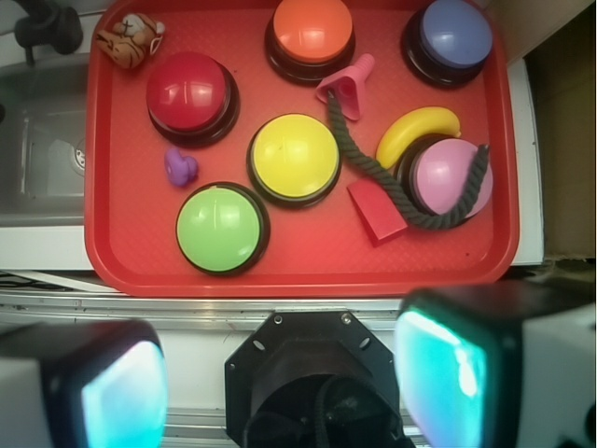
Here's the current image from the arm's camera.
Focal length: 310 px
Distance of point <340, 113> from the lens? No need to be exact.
Roughly 11 inches

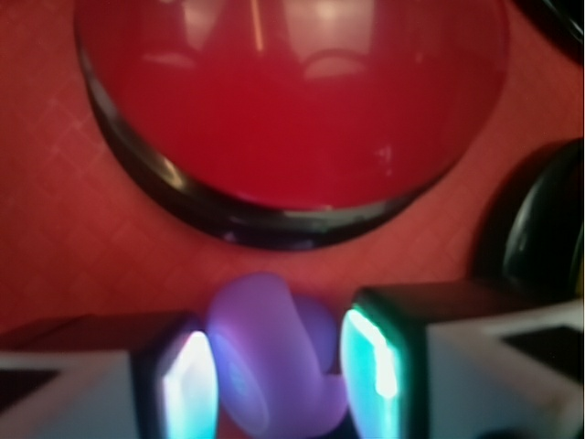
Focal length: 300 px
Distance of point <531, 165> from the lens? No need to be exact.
Roughly 3 inches

